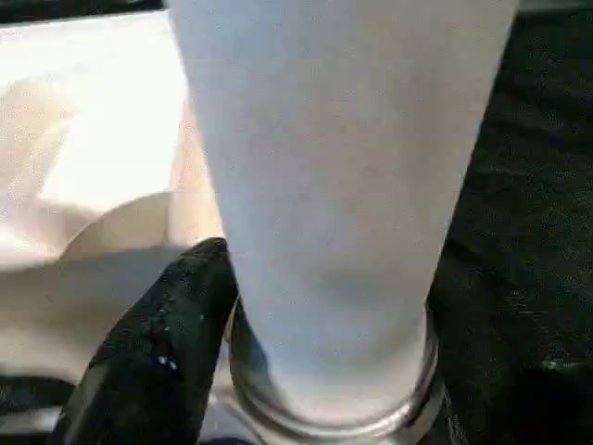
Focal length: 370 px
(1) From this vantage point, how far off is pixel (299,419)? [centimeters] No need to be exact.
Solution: 9
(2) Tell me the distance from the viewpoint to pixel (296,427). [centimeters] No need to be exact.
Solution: 9
